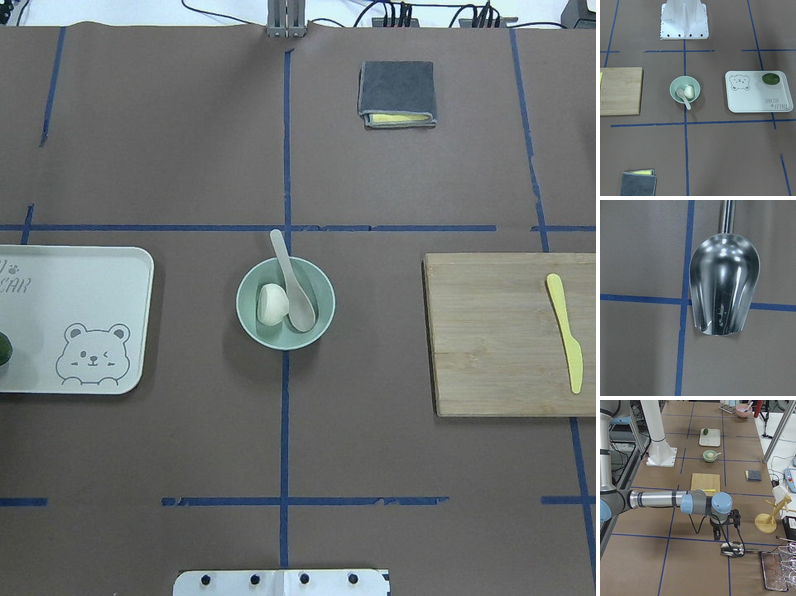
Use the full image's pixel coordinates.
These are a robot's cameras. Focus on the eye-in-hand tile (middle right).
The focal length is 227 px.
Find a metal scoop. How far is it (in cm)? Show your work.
Pixel: (724, 288)
Endpoints: (690, 267), (759, 267)
Size in pixels = 759 - 690 = 69 px
Actual size ≈ 9.9 cm
Depth = focal length × actual size / size in pixels = 227 × 9.9 / 69 = 32.6 cm
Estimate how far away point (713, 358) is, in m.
0.359
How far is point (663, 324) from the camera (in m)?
0.366
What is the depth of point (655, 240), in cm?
36.7
